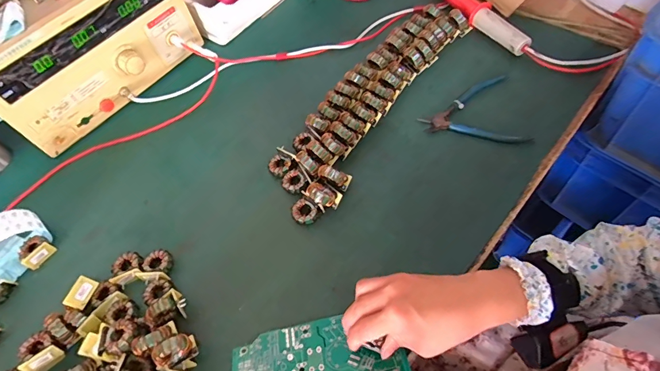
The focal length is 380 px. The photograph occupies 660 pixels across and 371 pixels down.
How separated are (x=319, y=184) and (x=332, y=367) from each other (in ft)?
0.71

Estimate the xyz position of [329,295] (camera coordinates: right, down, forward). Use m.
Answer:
(0.000, 0.126, 0.437)

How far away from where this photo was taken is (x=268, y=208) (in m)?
0.51

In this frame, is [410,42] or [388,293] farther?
[410,42]

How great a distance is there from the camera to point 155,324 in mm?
427

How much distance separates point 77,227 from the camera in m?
0.52

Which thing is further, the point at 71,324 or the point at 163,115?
the point at 163,115

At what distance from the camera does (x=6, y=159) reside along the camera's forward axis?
603 millimetres

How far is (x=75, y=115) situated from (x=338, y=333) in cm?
50.6

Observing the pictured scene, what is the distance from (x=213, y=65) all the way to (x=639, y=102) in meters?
0.61

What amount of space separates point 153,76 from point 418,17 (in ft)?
1.48

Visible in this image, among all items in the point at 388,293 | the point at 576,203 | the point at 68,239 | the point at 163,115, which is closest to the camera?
the point at 388,293

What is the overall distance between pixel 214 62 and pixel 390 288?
484 mm

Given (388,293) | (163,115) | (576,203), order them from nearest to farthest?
(388,293)
(163,115)
(576,203)

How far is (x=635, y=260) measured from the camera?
13.42 inches

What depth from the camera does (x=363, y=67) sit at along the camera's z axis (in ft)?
1.90

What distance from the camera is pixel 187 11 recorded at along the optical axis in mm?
641

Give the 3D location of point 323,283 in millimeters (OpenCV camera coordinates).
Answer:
(-8, 115, 444)

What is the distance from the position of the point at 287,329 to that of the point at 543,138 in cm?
41.4

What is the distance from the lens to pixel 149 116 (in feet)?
1.98

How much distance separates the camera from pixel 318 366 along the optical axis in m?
0.39

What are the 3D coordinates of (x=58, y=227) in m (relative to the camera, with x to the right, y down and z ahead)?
(-0.370, 0.058, 0.520)

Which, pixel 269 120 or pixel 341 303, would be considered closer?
pixel 341 303
